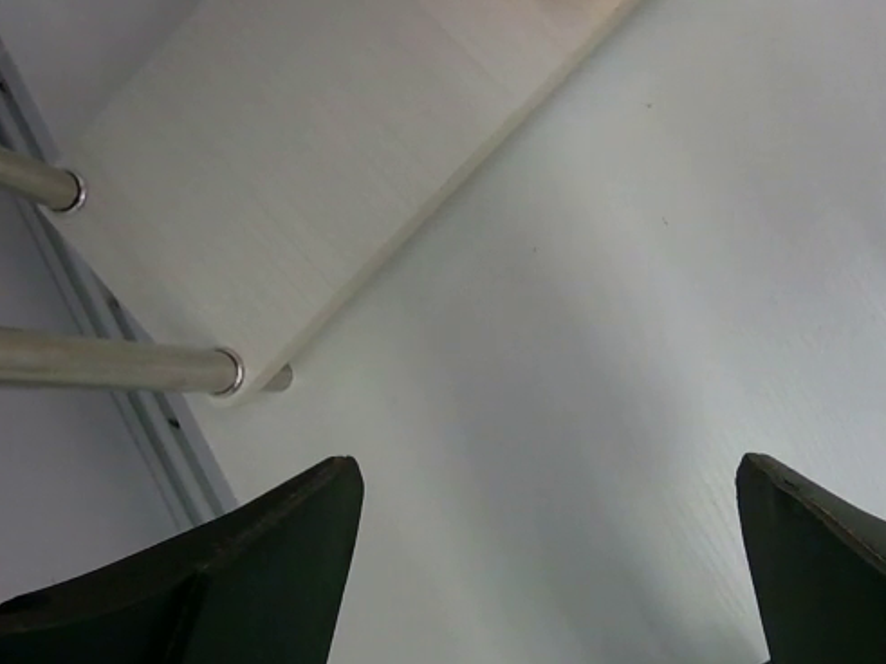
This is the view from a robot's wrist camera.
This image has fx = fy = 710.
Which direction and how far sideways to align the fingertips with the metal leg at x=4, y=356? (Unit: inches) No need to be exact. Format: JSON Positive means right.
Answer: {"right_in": -8}
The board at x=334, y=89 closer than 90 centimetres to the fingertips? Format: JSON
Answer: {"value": true}
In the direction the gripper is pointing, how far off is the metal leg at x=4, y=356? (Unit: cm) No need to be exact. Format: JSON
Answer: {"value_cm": 10}
